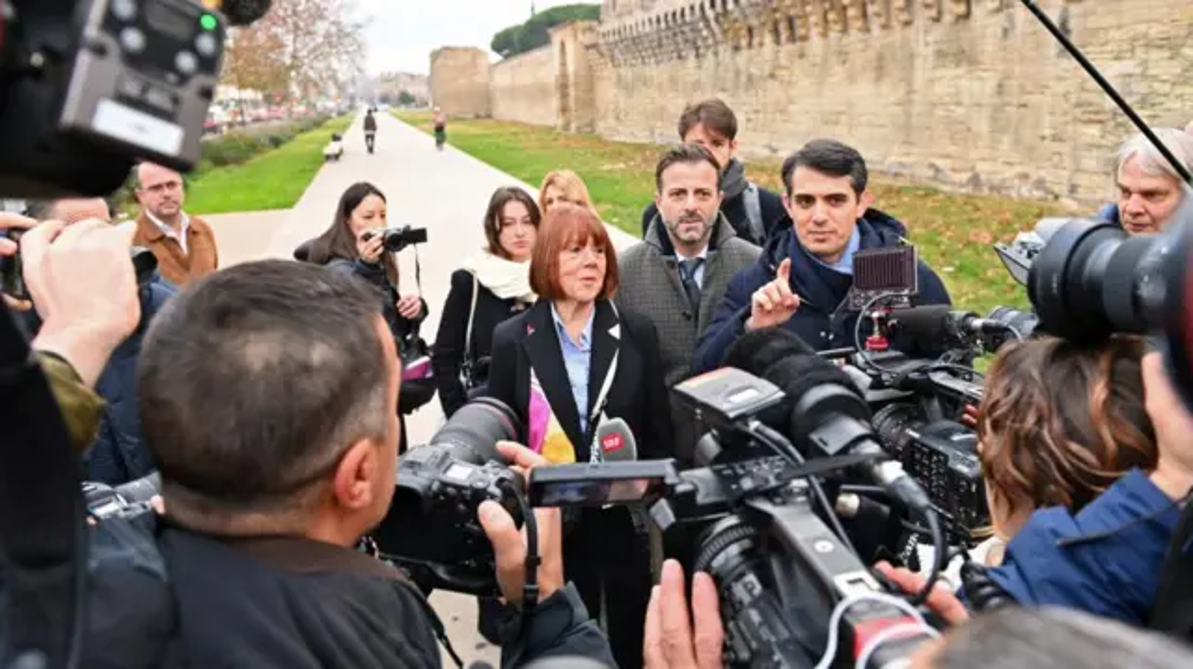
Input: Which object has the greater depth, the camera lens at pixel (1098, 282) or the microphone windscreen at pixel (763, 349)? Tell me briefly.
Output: The microphone windscreen is further.
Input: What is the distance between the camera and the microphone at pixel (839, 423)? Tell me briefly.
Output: About 135 centimeters.
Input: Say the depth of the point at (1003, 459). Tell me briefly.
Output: Its depth is about 150 centimeters.
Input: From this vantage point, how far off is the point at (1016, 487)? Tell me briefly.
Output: Approximately 150 centimeters.
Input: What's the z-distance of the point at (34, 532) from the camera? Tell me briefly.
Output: About 103 centimeters from the camera.
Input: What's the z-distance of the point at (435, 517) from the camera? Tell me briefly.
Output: The camera is 148 centimeters from the point at (435, 517).
